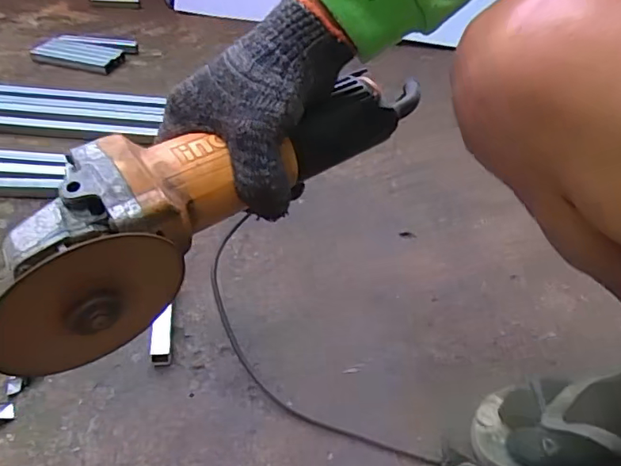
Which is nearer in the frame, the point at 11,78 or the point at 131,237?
the point at 131,237

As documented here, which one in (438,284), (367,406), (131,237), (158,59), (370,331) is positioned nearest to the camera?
(131,237)

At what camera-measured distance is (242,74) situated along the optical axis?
30.2 cm

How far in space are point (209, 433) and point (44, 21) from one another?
111.5 cm

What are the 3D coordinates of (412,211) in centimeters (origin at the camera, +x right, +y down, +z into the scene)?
(16.0, -3.4, 83.6)

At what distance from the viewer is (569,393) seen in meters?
0.531

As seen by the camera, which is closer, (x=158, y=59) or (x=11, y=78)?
(x=11, y=78)

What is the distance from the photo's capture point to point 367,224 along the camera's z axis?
0.801 meters

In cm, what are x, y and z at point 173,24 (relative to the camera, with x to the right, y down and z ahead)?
(-32.3, -49.1, 125.4)

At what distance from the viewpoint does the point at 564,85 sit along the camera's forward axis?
0.244 metres

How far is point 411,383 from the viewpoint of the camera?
59.3cm

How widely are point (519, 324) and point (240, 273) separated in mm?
357

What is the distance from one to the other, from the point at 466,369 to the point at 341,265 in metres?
0.211

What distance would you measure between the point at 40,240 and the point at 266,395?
1.154 ft

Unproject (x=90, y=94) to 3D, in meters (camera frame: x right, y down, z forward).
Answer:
(-0.391, -0.246, 0.945)

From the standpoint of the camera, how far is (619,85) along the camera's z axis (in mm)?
240

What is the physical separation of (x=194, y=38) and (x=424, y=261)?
81.3 cm

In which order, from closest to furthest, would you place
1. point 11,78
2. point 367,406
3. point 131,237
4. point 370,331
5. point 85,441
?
point 131,237
point 85,441
point 367,406
point 370,331
point 11,78

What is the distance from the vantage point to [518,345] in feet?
2.096

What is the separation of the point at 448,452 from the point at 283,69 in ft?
1.294

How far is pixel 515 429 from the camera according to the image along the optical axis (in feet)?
1.710

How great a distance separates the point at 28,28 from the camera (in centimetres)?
119.1

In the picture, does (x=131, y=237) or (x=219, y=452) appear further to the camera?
(x=219, y=452)
